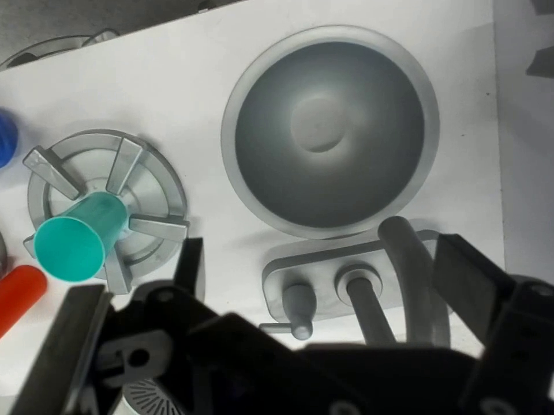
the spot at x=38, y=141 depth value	12.9 inches.
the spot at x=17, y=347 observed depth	15.6 inches.
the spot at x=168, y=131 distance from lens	12.8 inches.
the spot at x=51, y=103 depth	12.5 inches.
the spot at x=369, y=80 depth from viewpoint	12.4 inches.
